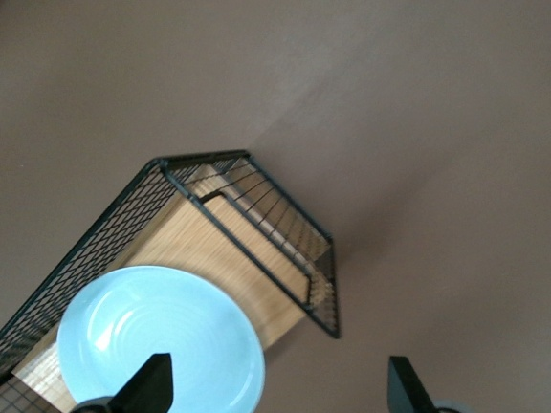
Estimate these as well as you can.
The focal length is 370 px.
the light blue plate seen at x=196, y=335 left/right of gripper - Left
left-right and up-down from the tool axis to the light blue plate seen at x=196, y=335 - 85 millimeters to the left, then 48 millimeters down
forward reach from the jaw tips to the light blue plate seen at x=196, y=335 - 152 millimeters
